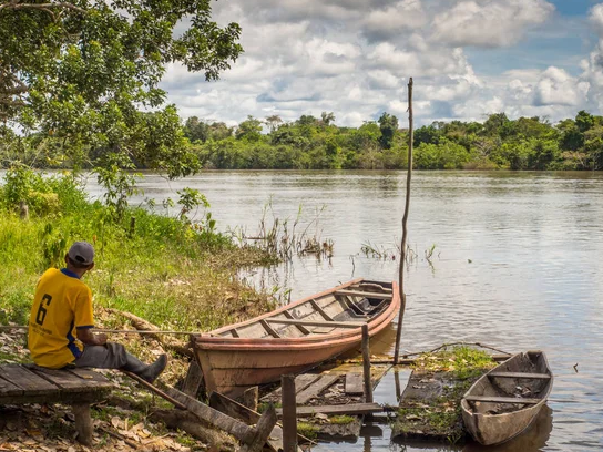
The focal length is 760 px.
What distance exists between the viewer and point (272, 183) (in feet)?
233

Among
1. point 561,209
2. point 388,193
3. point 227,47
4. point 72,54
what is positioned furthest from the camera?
point 388,193

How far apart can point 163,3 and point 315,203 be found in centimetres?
3195

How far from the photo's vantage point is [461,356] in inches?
453

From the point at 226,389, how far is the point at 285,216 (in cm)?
2651

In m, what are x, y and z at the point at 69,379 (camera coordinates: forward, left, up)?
(5.96, 1.82, -1.20)

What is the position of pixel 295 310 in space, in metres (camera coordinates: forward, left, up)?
(13.07, 0.10, -1.46)

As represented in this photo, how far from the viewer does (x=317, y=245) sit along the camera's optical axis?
77.4ft

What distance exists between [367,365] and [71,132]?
597 cm

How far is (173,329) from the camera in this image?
11.1 metres

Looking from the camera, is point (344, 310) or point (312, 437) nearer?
point (312, 437)

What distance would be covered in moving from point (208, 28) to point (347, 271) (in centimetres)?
890

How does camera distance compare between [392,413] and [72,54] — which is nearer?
[392,413]

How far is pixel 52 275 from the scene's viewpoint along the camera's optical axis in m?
6.12

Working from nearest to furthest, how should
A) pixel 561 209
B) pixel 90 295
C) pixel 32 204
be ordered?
pixel 90 295, pixel 32 204, pixel 561 209

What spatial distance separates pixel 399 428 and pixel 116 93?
736 centimetres

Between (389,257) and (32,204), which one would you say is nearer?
(32,204)

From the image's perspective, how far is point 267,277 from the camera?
19608mm

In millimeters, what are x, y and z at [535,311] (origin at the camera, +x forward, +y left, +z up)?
(16206, -5024, -1841)

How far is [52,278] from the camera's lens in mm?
6110

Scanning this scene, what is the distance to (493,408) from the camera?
9061 mm

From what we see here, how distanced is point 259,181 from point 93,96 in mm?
63770

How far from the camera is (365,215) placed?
37.2 metres
